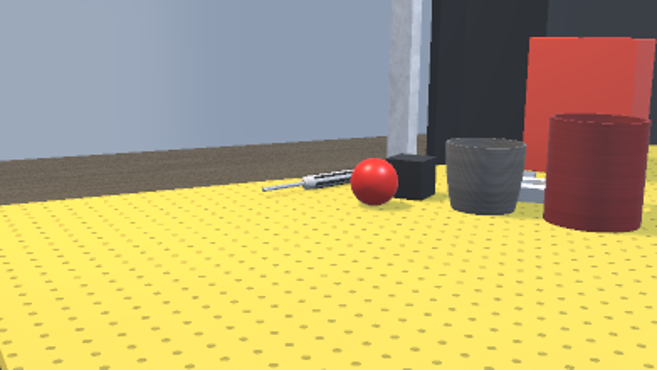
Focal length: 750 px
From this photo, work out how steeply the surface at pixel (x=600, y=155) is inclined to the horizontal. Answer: 90°
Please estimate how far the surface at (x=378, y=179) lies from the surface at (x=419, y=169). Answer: 5.7 centimeters
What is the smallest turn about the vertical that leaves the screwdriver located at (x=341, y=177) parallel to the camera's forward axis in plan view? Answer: 48°
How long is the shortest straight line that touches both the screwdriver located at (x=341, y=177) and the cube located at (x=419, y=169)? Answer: 5.1 centimeters
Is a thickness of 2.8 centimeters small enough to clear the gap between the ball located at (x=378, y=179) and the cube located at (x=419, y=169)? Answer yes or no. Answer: no
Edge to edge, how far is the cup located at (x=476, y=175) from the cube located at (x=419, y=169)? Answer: 2.4 centimeters
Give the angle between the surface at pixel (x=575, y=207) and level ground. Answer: 90°
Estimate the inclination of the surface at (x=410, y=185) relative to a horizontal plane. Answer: 90°
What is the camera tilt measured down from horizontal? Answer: 11°
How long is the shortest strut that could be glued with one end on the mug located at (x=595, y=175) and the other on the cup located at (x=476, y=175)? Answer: 1.9 centimeters
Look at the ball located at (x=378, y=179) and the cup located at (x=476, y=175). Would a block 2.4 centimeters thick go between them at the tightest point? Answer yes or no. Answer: yes
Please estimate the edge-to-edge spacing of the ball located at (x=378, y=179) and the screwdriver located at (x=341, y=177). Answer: 6.1 centimeters
